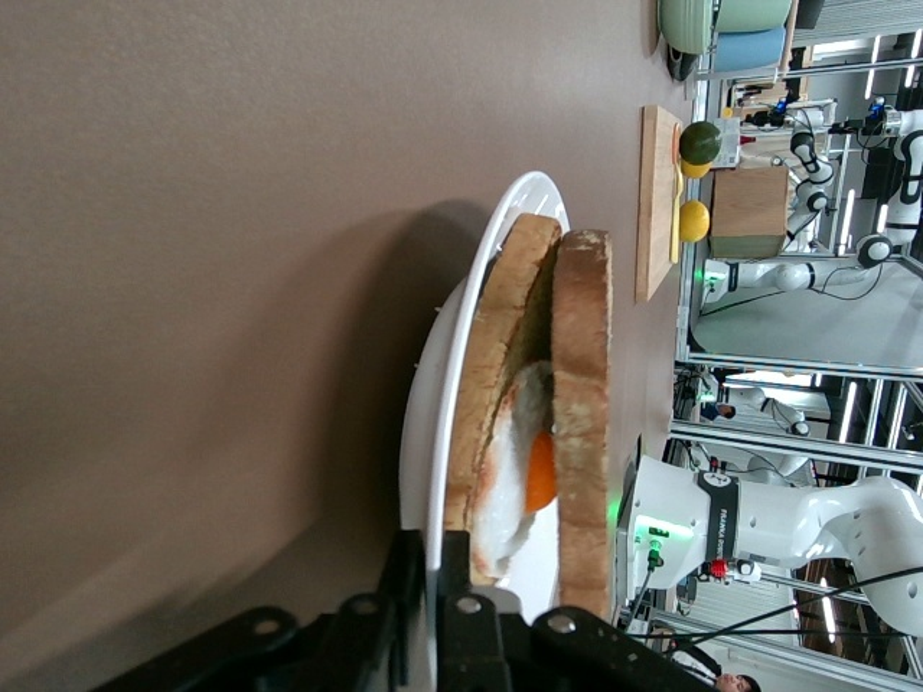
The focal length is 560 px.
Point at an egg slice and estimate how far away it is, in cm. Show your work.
Position in the image: (517, 472)
Endpoints: (500, 577), (539, 362)
Size in pixels = √((539 - 500)² + (577 - 362)²) = 219 px
Actual size ≈ 7.6 cm
Distance = focal length · actual size / size in pixels = 560 · 7.6 / 219 = 19.4 cm
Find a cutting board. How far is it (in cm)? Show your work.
Position in the image: (658, 248)
Endpoints: (655, 289), (663, 108)
Size in pixels = √((663 - 655)² + (289 - 108)²) = 181 px
Actual size ≈ 24.2 cm
Distance = focal length · actual size / size in pixels = 560 · 24.2 / 181 = 74.9 cm
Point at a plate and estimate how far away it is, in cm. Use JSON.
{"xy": [534, 193], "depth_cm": 20.6}
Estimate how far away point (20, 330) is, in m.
0.094
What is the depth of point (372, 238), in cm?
18.4
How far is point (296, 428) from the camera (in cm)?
15.8
